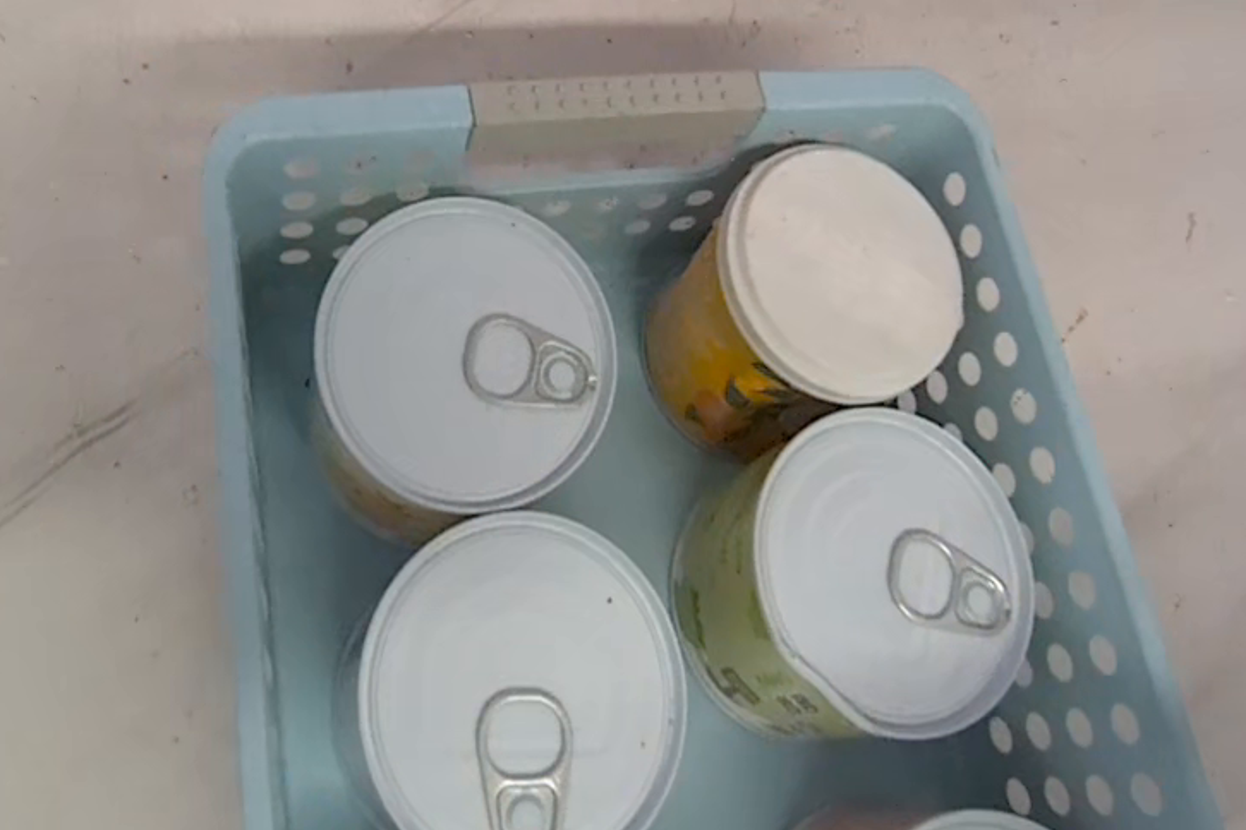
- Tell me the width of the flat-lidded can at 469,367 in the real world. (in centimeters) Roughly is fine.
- 8 centimeters
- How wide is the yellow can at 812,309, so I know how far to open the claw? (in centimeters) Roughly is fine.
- 6 centimeters
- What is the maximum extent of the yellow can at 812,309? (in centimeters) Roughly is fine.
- 9 centimeters
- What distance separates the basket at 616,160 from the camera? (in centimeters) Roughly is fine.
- 31 centimeters
